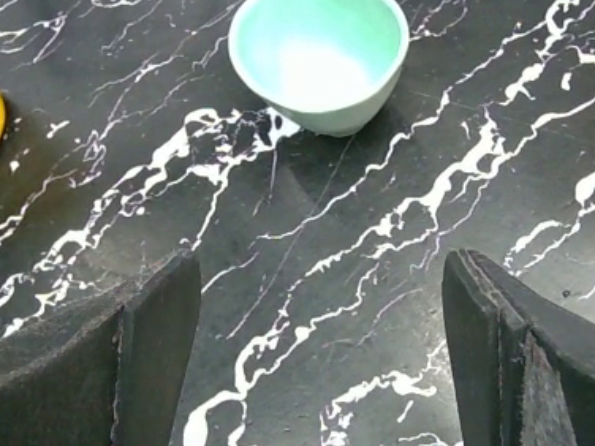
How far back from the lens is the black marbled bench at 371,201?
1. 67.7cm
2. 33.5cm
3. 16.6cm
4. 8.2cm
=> 2.
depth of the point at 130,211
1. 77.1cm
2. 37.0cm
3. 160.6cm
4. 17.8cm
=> 2.
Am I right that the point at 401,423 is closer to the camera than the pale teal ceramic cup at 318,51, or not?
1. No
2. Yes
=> 2.
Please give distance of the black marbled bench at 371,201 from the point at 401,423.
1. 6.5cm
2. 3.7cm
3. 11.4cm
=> 3.
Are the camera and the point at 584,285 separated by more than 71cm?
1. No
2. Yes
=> 1.
